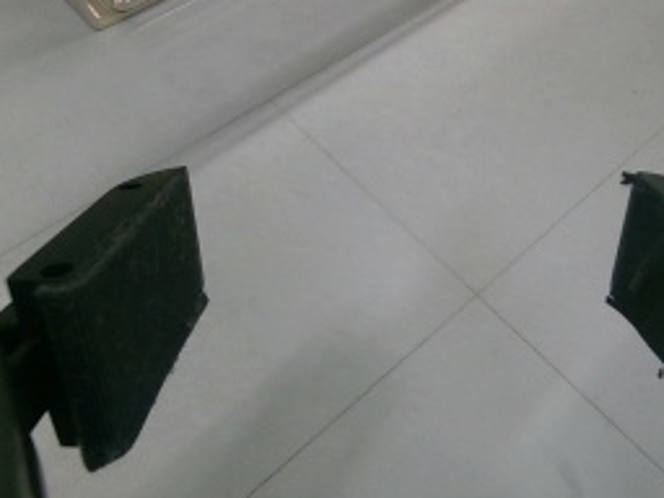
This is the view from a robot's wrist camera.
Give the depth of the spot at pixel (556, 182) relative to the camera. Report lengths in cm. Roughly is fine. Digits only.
17

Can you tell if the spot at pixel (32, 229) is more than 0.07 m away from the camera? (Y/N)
Y

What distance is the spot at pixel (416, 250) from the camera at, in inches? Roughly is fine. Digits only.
6

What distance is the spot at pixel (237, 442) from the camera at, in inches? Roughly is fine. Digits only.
5

